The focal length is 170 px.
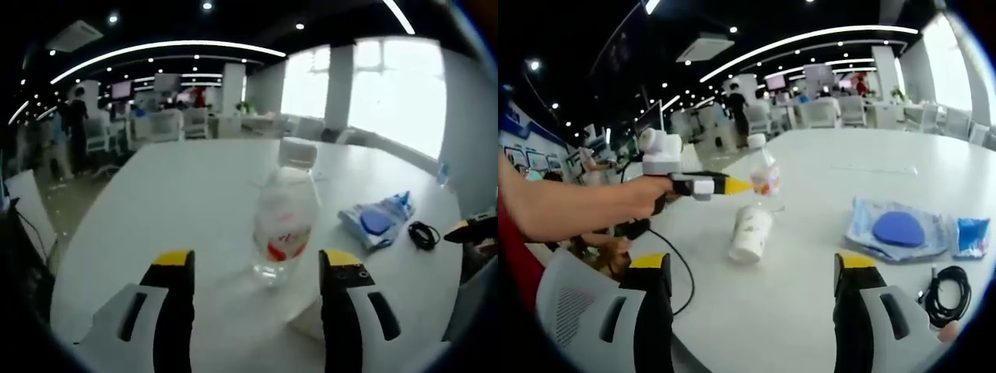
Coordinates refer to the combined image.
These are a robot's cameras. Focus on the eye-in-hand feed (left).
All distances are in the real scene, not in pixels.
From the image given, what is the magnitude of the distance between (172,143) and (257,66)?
5.774 m

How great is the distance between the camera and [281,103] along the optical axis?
14.057 feet

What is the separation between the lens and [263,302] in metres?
0.161

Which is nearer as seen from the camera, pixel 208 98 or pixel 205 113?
pixel 205 113

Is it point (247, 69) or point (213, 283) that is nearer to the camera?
point (213, 283)

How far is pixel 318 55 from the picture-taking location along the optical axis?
2.689 meters

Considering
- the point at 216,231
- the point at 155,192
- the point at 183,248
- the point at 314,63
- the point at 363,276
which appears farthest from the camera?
the point at 314,63

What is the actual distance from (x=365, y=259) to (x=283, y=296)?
165mm

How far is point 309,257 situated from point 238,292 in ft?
0.406

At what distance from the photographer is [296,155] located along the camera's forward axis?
11.9cm

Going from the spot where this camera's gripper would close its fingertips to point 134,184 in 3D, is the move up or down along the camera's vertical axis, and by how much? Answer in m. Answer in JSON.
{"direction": "up", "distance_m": 0.045}

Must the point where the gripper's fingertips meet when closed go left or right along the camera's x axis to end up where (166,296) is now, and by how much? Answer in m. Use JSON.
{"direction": "left", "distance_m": 0.040}

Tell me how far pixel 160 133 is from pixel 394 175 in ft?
8.313

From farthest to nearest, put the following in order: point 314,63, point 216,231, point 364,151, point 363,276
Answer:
point 314,63 > point 364,151 > point 216,231 > point 363,276

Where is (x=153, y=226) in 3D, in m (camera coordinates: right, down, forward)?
(-0.188, 0.081, 0.254)

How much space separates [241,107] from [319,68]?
77.58 inches

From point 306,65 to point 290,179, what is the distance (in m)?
4.284

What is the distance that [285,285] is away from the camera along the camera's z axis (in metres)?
0.185

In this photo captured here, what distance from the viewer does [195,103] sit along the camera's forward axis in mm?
4909

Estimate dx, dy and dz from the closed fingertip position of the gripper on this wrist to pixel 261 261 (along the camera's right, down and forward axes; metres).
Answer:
(0.009, 0.034, 0.039)

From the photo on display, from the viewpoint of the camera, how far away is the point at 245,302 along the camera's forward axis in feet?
0.522

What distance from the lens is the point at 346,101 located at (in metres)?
2.385

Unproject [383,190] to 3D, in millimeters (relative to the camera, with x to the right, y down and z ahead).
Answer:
(483, 31, 490)

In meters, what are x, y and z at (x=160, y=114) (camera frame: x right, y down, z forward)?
(-1.295, -0.926, 1.844)

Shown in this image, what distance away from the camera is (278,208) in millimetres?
130

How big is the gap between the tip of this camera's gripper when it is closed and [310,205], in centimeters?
6.0

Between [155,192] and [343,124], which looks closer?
[155,192]
